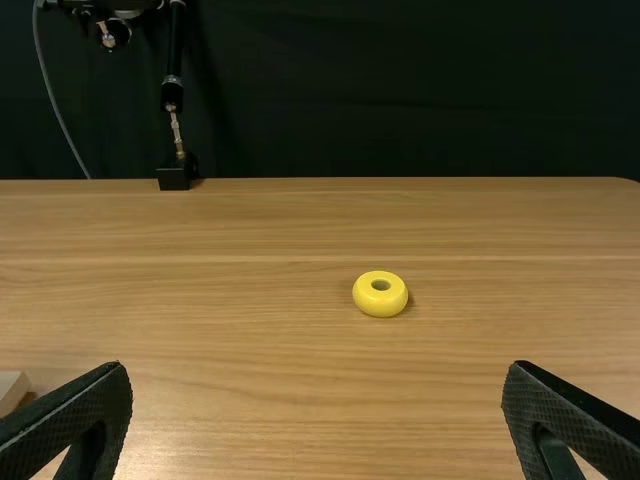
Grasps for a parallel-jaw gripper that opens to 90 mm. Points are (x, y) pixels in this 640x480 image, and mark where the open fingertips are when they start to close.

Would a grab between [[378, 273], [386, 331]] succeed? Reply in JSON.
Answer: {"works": true}

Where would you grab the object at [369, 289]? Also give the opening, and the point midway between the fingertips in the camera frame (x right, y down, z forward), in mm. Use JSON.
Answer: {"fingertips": [[341, 295], [418, 304]], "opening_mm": 69, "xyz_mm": [59, 53, 352]}

